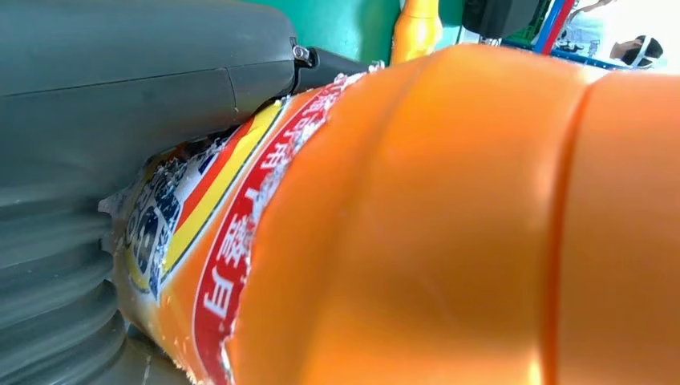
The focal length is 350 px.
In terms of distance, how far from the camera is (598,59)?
6.731 feet

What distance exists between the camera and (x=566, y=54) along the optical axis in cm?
208.0

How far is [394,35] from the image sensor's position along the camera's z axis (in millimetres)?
524

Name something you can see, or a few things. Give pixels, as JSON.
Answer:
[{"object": "bottle", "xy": [449, 225]}]
